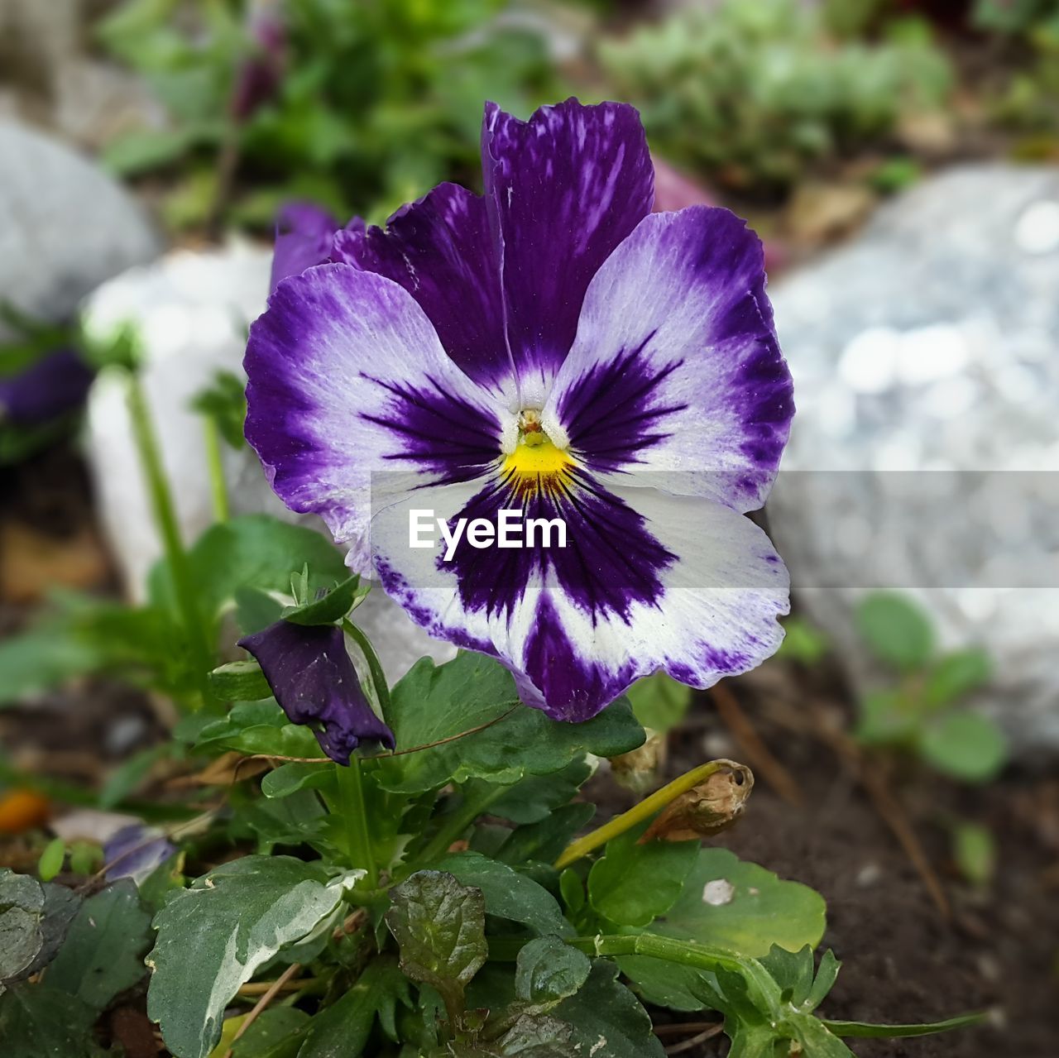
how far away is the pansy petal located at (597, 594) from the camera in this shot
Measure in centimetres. 20.2 cm
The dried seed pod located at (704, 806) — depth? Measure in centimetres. 22.0 cm
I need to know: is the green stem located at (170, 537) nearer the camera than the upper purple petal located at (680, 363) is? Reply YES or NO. NO
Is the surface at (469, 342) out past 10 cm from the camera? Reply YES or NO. YES
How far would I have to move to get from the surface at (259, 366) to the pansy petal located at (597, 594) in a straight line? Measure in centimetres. 4.5 cm
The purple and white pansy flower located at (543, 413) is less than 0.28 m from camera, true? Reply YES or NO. YES
